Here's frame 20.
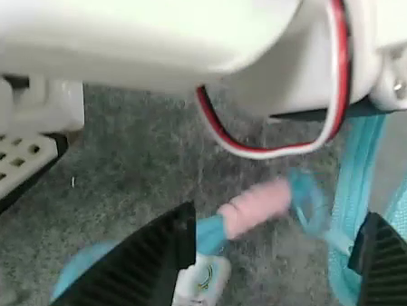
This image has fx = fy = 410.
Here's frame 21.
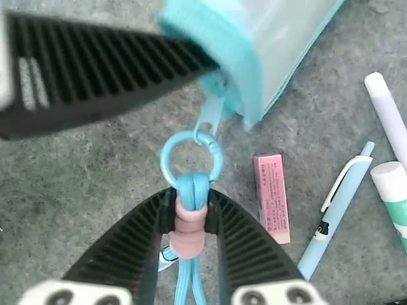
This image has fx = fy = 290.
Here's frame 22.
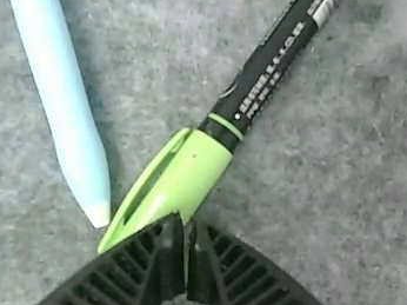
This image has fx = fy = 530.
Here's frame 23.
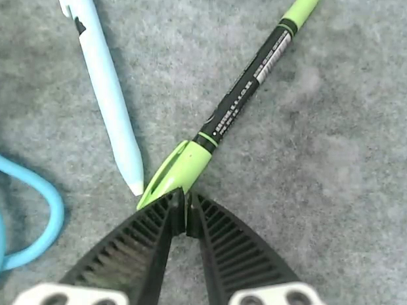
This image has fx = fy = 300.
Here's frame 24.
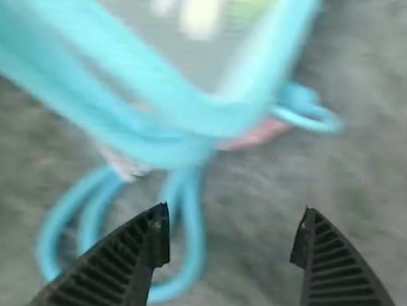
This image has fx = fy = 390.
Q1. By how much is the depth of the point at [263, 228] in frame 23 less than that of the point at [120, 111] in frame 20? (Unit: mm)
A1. 90

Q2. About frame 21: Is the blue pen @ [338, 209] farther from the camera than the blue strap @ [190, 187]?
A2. Yep

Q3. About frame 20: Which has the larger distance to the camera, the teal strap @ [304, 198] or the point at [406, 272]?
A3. teal strap @ [304, 198]

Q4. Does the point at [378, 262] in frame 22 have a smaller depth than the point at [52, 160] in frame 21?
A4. Yep

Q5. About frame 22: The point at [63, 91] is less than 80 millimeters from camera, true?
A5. Nope

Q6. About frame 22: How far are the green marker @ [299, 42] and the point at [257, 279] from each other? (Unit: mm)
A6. 61

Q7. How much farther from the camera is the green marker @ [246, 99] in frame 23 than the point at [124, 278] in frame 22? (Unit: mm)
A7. 29

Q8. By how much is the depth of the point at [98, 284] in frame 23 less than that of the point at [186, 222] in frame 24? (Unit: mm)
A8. 81

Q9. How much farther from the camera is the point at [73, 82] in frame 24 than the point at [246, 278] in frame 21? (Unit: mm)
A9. 46

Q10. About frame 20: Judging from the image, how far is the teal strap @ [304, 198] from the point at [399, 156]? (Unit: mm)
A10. 67

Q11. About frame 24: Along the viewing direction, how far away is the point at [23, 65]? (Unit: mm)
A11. 123

